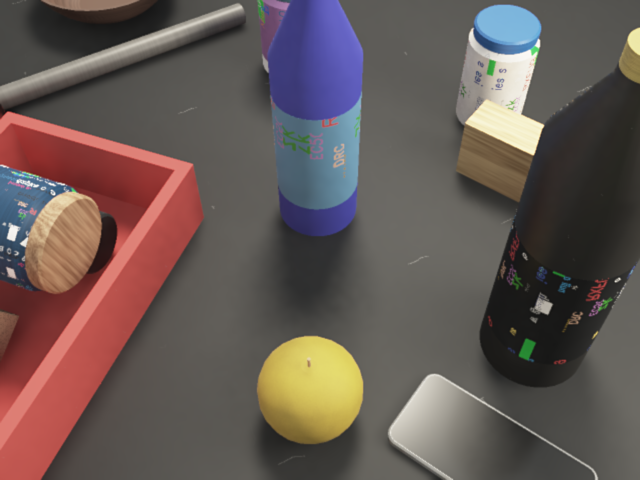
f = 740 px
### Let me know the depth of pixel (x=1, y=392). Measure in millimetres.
608

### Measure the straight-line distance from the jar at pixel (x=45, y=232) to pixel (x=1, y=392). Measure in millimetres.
156

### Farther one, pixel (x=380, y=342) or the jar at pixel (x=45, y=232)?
pixel (x=380, y=342)

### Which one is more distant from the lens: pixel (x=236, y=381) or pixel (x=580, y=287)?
pixel (x=236, y=381)

